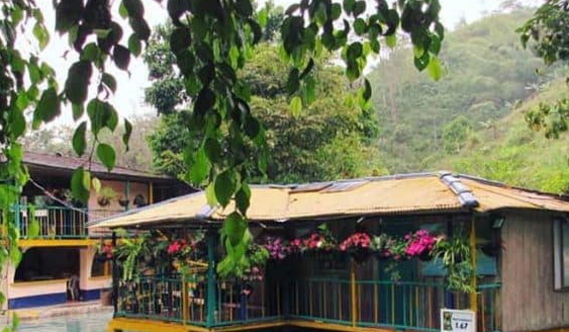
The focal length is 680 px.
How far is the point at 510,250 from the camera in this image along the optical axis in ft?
32.7

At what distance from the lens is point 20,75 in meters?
2.23

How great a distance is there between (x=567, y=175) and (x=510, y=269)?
782 centimetres

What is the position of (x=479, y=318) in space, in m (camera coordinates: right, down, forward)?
(2.85, 2.22, 9.73)

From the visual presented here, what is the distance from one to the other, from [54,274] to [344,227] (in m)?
12.1

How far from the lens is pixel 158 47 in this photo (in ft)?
69.3

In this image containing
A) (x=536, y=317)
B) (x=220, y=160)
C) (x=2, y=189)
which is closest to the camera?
(x=220, y=160)

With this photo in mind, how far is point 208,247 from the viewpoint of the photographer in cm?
1146

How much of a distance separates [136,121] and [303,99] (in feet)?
124

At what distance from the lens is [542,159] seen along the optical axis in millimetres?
33538

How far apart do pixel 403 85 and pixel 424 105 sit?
98.1 inches

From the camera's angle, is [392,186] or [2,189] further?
[392,186]

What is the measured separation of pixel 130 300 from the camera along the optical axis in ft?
42.6

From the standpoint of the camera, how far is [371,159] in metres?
23.3

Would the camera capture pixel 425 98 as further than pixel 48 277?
Yes

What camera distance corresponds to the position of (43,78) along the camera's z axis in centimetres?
228

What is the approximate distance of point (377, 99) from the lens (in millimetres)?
48164

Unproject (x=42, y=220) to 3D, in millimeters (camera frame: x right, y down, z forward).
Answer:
(-6859, 1544, 19187)

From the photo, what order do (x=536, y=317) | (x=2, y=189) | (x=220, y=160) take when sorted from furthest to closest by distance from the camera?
(x=536, y=317) > (x=2, y=189) > (x=220, y=160)

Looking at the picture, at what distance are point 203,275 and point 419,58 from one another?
1000 cm

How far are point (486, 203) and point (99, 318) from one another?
10.7 metres

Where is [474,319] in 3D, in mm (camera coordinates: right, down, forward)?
(2673, 2153, 9364)
